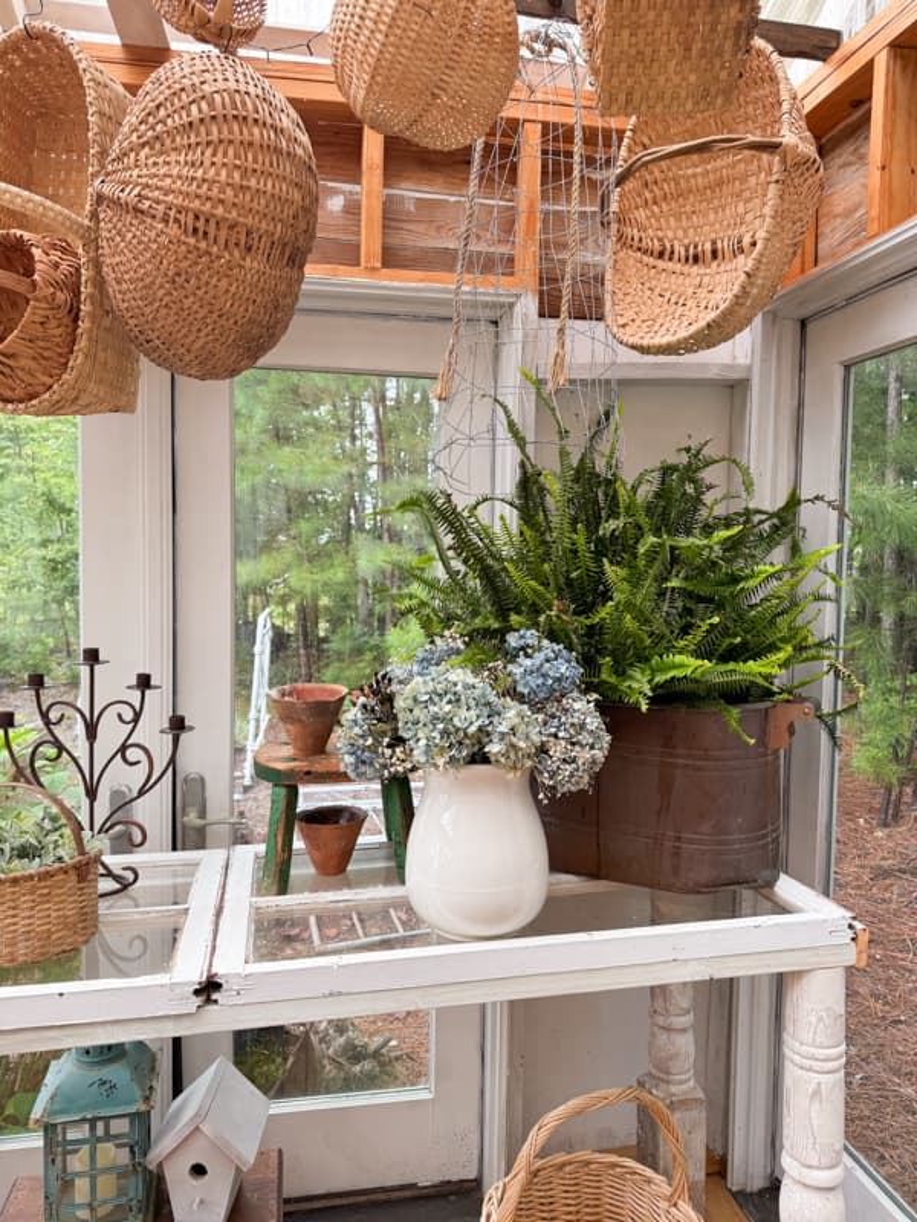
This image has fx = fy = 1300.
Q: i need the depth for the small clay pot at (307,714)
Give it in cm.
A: Approximately 220.1 cm
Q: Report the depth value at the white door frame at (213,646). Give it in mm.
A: Approximately 2442 mm
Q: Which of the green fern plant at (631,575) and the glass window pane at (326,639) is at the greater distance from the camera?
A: The glass window pane
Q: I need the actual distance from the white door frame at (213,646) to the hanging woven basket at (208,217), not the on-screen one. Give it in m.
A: Approximately 0.936 m
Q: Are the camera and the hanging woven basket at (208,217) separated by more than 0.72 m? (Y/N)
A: Y
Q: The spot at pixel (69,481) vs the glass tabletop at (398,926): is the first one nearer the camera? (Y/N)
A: N
